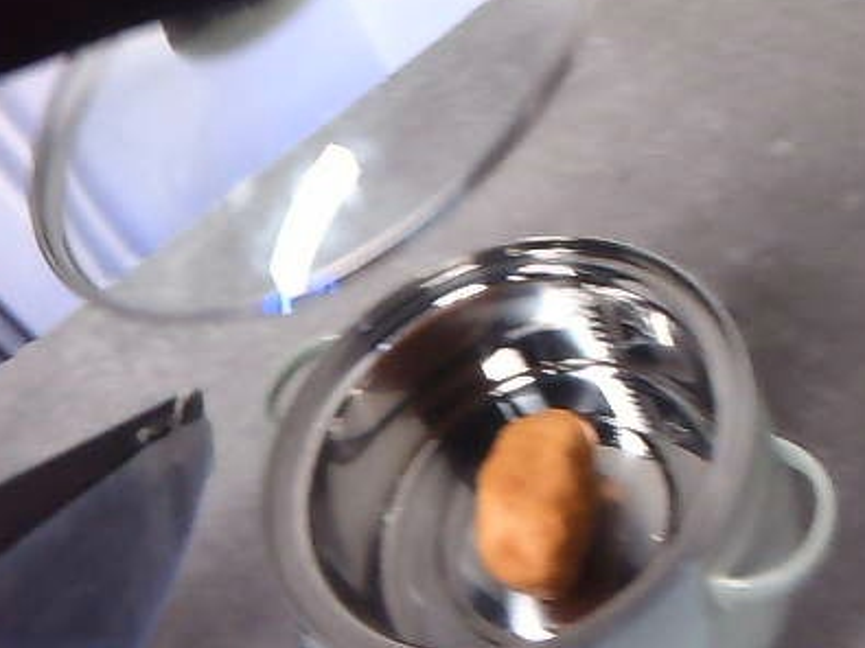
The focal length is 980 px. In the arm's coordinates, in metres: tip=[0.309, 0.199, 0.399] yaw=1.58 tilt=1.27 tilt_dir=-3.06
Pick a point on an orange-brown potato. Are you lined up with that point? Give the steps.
Orange-brown potato: at (537, 500)
Going straight down, the gripper lands: below the picture
Gap right in the picture ~ -0.073 m
Gap up in the picture ~ 0.188 m
Picture right, in the arm's axes = (cos(yaw), sin(yaw)) = (cos(1.58), sin(1.58)) = (-0.009, 1.000)
Picture up, in the arm's axes = (-sin(yaw), cos(yaw)) = (-1.000, -0.009)
Move = gap right * picture right + gap up * picture up = -0.073 * (-0.009, 1.000) + 0.188 * (-1.000, -0.009) = (-0.187, -0.075) m
New position = tip + move = (0.309, 0.199) + (-0.187, -0.075) = (0.122, 0.124) m
Distance to move = sqrt((-0.187)**2 + (-0.075)**2) = 0.201 m
Lined up (within 0.02 m)? 0.201 >= 0.02, so no
